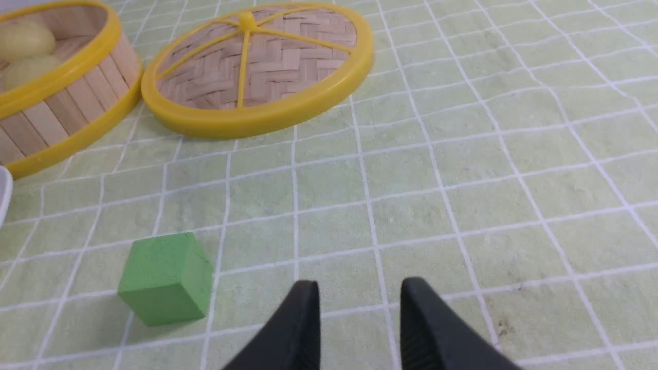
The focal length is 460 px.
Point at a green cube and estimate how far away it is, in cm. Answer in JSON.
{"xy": [164, 277], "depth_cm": 21.9}
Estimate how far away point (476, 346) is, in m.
0.08
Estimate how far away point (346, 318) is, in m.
0.23
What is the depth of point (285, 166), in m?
0.31
